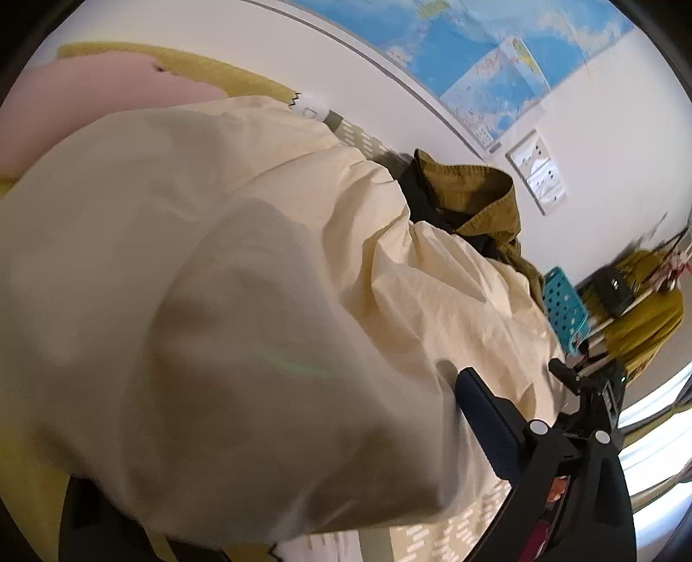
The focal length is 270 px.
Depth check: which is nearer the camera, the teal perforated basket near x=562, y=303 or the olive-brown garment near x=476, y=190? Comparing how far the teal perforated basket near x=562, y=303 and the olive-brown garment near x=476, y=190 are from the camera, the nearer is the olive-brown garment.
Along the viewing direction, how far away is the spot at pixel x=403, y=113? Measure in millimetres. The camera sees the spot at pixel x=403, y=113 at a depth of 338 mm.
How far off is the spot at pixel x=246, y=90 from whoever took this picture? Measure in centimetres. In camera coordinates, the spot at pixel x=246, y=90 has a depth of 23.7 cm.
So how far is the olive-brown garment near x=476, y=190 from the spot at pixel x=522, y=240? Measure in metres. The direct distance between the olive-brown garment near x=476, y=190 and the spot at pixel x=522, y=240 works out to 0.451 m.
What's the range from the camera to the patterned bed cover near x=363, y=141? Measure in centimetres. Along the camera's viewing axis, the patterned bed cover near x=363, y=141 is 33.4 cm out.
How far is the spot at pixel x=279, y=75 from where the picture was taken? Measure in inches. The spot at pixel x=279, y=75 is at a depth of 10.2 in.
